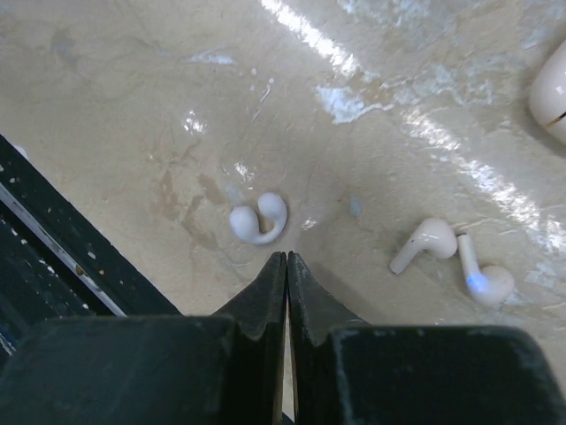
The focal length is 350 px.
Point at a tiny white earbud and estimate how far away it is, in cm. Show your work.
Position in the image: (244, 221)
Edges: (235, 233), (286, 208)
Size in the image = sqrt((286 - 235)^2 + (233 - 208)^2) = 57 px
True size ≈ 2.9 cm
Distance from the camera = focal length * true size / size in the image = 350 * 2.9 / 57 = 17.8 cm
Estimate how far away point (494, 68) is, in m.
0.141
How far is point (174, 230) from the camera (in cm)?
19.0
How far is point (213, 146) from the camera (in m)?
0.178
